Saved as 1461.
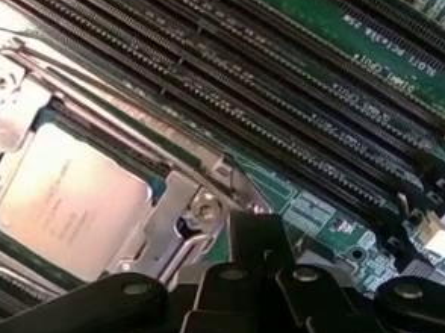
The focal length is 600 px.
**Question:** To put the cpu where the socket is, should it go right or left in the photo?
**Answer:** Right.

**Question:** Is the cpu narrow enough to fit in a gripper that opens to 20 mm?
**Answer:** No.

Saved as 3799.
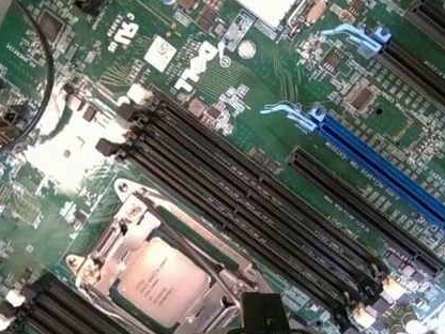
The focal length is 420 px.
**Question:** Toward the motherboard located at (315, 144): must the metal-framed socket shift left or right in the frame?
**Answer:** Right.

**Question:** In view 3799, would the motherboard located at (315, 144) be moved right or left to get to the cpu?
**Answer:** Left.

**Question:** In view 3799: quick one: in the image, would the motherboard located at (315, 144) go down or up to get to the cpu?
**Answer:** Down.

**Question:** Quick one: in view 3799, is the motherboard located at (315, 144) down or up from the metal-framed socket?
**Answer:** Up.

